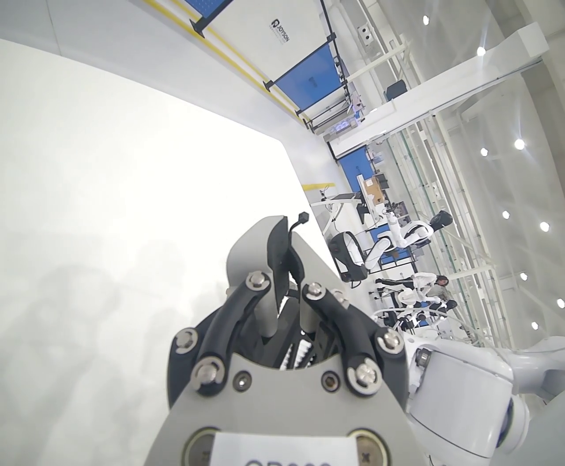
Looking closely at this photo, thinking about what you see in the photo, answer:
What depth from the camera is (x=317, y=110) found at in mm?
4350

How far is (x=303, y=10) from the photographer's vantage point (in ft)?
6.95

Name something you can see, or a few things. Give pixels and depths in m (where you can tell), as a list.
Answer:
- white table (111, 155): 0.241 m
- black zip tie (297, 222)

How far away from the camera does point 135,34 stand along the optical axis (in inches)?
49.32

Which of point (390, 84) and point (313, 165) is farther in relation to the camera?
point (390, 84)

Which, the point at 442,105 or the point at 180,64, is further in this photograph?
the point at 442,105

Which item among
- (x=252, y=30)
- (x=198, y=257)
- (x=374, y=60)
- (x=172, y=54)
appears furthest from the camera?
(x=374, y=60)

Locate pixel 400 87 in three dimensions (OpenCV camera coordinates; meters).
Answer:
(2.251, -2.914, 4.058)

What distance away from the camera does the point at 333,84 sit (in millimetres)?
3582

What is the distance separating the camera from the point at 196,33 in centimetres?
185.3

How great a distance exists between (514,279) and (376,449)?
257.90 inches

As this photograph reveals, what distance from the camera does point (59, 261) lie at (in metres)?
0.17

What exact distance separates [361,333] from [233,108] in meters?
2.40

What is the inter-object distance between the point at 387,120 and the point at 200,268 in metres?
4.89

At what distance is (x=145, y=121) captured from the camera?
0.30 m

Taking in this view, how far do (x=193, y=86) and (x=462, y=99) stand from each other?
4222mm

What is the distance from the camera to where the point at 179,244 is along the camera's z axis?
0.28m

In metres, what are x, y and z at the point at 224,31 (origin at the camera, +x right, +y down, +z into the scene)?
(-0.642, -2.048, 2.029)
